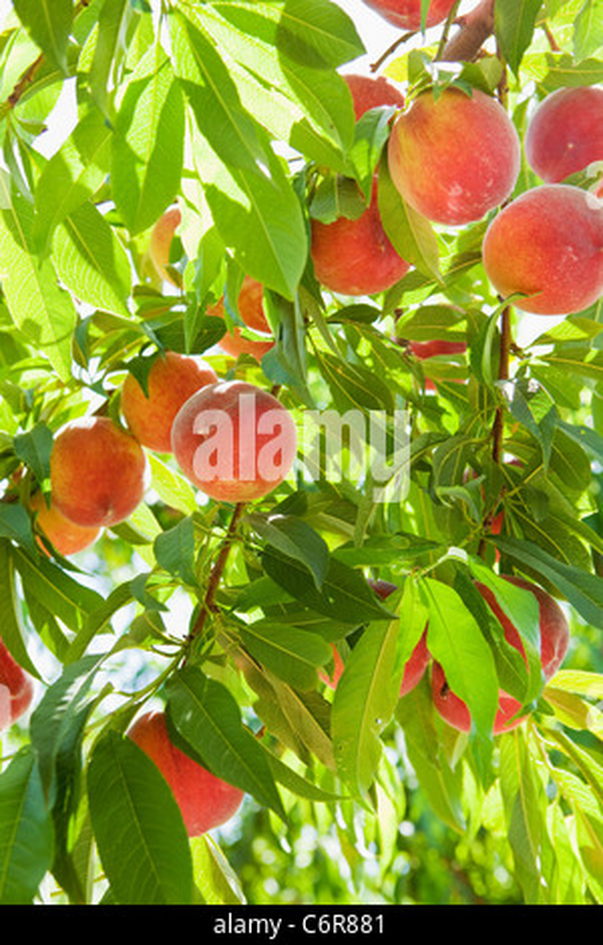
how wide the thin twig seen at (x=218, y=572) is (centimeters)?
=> 0.5
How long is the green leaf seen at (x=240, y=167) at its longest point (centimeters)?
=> 13.3
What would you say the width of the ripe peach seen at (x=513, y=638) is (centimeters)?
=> 8.1
